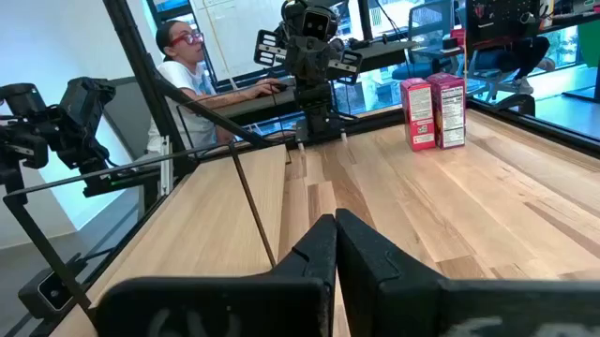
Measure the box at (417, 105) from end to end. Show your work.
True span ≈ 13.2 cm
Edge pixels: (414, 79), (422, 149)
Apparent span = √((422 − 414)² + (149 − 79)²) = 70 px
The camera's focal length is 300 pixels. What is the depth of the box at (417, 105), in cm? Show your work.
Distance = focal length × true span ÷ apparent span = 300 × 13.2 ÷ 70 = 56.6 cm
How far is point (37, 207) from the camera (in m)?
2.716
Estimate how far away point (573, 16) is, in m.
2.189
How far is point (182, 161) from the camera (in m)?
0.779
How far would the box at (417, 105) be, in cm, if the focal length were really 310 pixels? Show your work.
Distance = focal length × true span ÷ apparent span = 310 × 13.2 ÷ 70 = 58.5 cm
